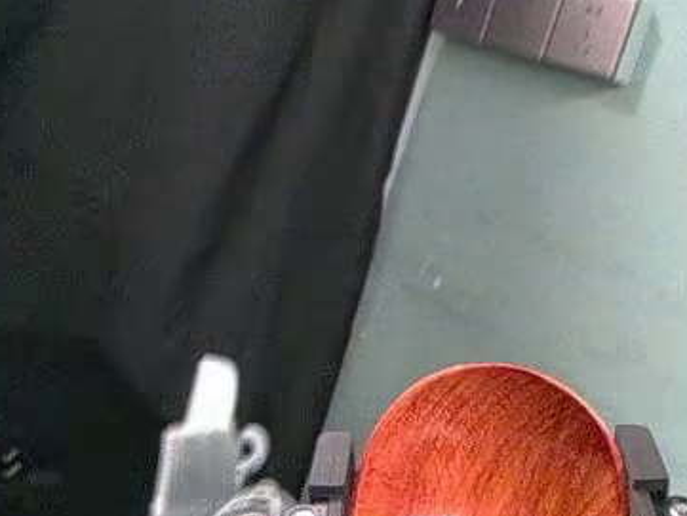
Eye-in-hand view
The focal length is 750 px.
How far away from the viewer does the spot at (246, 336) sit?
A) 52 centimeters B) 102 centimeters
B) 102 centimeters

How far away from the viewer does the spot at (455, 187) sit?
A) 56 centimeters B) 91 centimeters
B) 91 centimeters

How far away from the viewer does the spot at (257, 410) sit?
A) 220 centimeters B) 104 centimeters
B) 104 centimeters

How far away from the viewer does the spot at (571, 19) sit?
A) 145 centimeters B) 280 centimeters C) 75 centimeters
C) 75 centimeters

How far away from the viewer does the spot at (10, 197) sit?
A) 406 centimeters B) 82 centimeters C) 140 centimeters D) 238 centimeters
B) 82 centimeters

